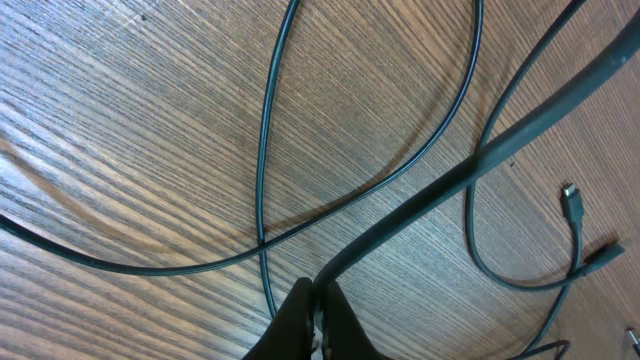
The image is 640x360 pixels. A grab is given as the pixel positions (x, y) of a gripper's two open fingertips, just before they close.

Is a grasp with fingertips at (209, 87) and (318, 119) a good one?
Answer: Yes

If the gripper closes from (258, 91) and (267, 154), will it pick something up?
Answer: No

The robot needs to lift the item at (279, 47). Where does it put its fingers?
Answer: [[233, 97], [296, 109]]

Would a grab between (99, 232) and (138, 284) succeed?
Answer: No

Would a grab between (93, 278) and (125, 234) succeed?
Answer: Yes

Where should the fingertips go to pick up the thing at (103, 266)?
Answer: [[91, 282], [128, 230]]

